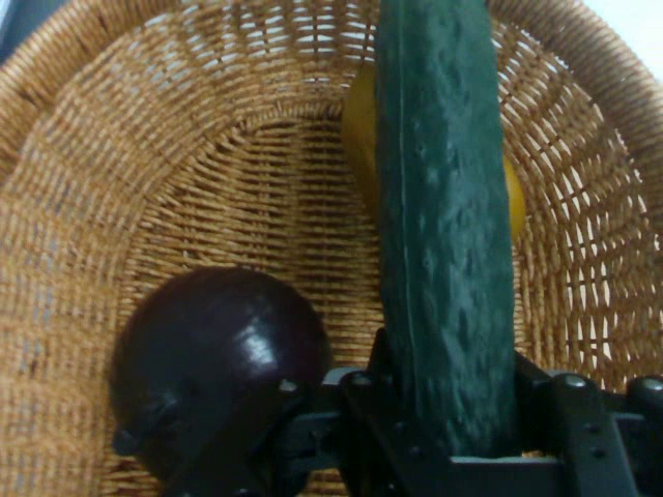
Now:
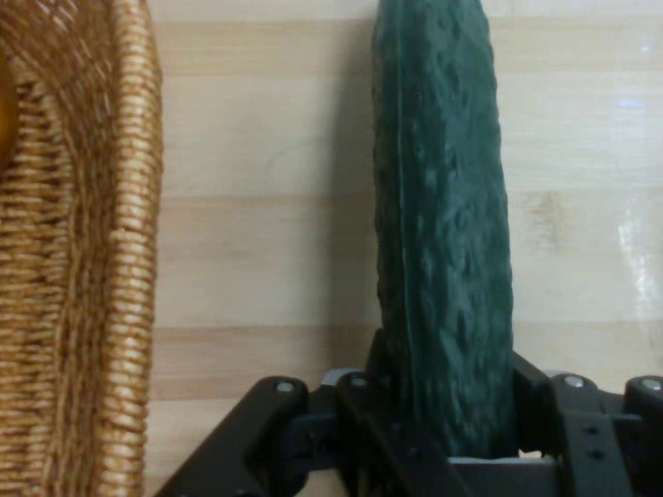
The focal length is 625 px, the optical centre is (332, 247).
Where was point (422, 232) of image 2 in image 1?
moved
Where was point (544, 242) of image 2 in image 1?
out of view
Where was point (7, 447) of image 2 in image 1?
hidden
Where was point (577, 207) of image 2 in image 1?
out of view
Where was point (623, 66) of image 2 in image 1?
out of view
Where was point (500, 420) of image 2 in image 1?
moved
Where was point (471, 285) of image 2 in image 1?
moved
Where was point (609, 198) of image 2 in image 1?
out of view
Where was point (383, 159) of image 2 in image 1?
moved
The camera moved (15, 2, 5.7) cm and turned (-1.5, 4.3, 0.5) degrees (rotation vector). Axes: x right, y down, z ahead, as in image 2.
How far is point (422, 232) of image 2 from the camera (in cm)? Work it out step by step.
Match in image 1: it moved, so can't triangulate
Depth ≈ 14.7 cm
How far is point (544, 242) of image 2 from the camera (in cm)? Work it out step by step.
Match in image 1: out of view, so can't triangulate
Depth ≈ 22.6 cm
